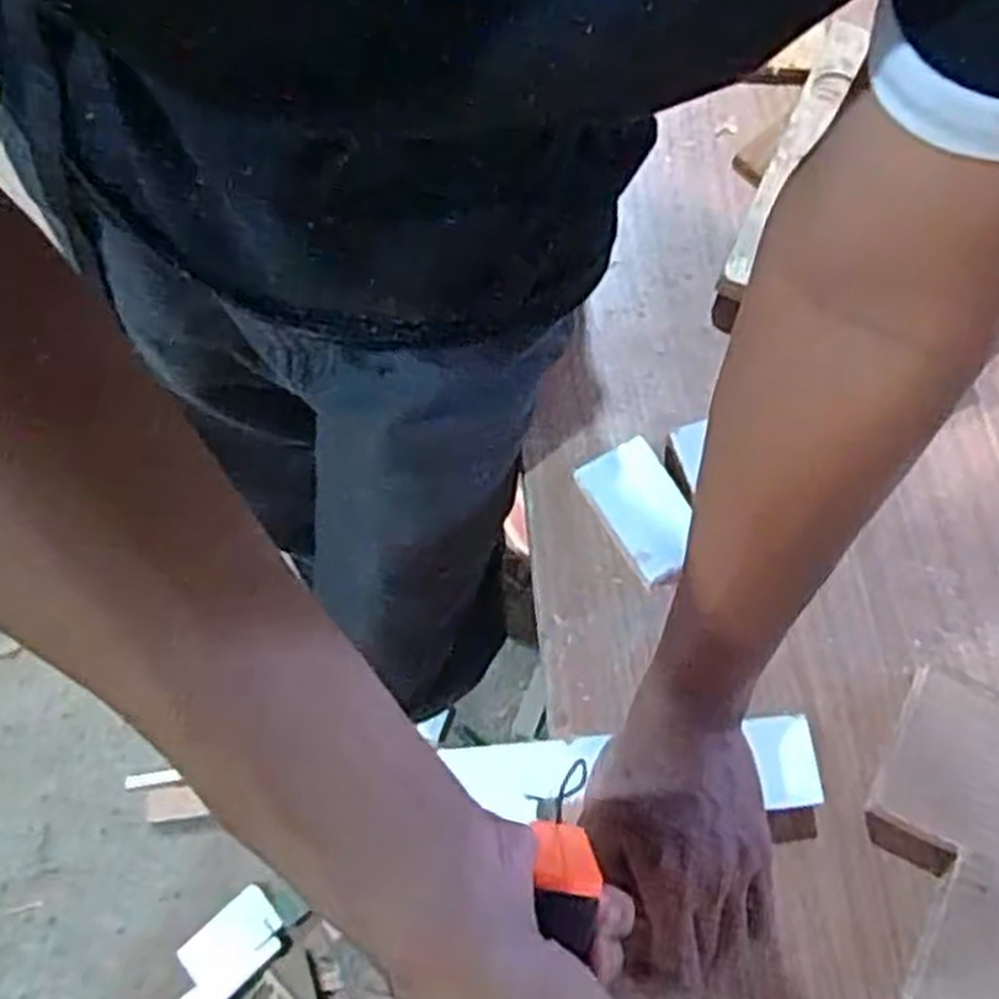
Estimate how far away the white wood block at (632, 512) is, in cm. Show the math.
Edges: (595, 457), (675, 578)
Physical span ≈ 8.6 cm
Span in pixels = √((675 − 595)² + (578 − 457)²) = 145 px
Focal length ≈ 930 px
Distance = focal length × physical span ÷ span in pixels = 930 × 8.6 ÷ 145 = 55.2 cm
